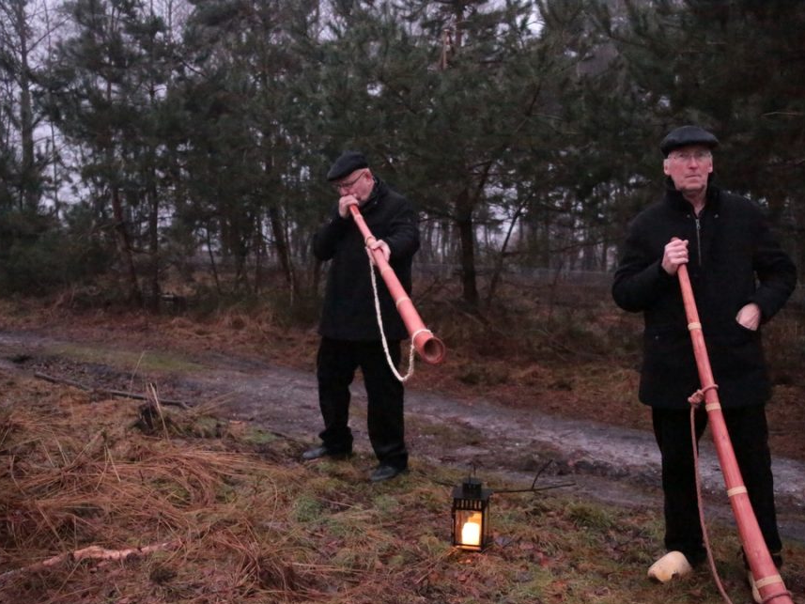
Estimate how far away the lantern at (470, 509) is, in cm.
368.8
